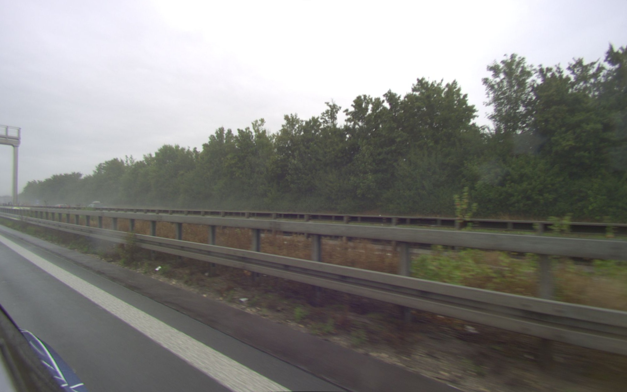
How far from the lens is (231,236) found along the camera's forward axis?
9744mm

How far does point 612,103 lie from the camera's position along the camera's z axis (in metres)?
22.7

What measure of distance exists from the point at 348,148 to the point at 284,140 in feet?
32.4

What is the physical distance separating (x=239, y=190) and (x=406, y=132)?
26.1 m

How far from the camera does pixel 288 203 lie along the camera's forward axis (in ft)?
132

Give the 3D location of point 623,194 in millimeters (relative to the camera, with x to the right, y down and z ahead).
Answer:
(19504, 2, 20194)

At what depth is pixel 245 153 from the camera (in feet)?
158

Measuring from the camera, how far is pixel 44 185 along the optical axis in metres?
3.39

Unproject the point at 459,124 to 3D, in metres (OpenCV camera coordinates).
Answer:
(14.39, -6.45, 30.98)

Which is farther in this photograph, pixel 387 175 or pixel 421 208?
pixel 387 175

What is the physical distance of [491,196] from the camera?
24785 millimetres

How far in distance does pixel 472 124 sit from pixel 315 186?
57.5 feet

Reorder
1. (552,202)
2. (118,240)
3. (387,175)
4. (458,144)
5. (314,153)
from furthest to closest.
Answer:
(314,153), (387,175), (458,144), (552,202), (118,240)

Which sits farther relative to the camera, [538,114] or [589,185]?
[538,114]

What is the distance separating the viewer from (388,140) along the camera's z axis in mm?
33635

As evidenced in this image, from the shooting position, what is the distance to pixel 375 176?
105 feet

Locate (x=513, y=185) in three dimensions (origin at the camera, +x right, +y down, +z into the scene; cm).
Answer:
(1518, -66, 2414)

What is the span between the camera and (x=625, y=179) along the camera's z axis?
67.7 ft

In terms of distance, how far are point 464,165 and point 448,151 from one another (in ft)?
6.53

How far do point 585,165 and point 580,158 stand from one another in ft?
4.43

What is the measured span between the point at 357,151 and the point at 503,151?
46.3 ft

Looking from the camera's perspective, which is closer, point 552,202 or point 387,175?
point 552,202

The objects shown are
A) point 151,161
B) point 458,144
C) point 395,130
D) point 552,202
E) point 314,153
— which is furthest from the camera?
point 151,161
